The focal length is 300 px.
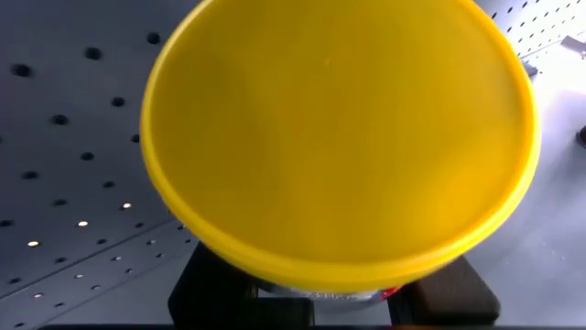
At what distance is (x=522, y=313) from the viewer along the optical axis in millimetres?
227

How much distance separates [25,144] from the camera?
150mm

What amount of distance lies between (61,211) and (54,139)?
0.051 m

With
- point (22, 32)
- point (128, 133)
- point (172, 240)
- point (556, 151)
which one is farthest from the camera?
point (556, 151)

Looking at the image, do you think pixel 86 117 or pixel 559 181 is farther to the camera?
pixel 559 181

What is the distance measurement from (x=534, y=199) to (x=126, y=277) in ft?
1.284

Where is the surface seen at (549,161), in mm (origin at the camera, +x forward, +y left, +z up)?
(339, -292, 7)

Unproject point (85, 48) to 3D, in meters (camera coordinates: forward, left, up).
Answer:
(0.139, 0.099, 0.057)

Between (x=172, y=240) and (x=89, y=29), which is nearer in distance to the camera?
(x=89, y=29)

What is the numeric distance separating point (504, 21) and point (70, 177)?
0.432m

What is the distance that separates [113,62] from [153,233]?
5.25 inches

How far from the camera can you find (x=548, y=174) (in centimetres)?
32.6

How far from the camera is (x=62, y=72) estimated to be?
5.53 inches

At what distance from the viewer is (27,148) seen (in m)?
0.152

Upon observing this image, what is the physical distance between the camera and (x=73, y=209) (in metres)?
0.185

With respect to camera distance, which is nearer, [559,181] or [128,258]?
[128,258]

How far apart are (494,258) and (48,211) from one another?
1.108ft

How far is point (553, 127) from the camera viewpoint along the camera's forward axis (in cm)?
37.8

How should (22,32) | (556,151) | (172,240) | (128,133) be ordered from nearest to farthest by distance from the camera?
(22,32), (128,133), (172,240), (556,151)

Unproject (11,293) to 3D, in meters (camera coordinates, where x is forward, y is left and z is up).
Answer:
(0.195, 0.188, -0.084)

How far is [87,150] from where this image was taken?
0.551 ft

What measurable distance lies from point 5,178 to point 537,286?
373mm

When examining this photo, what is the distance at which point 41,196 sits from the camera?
16.9 cm
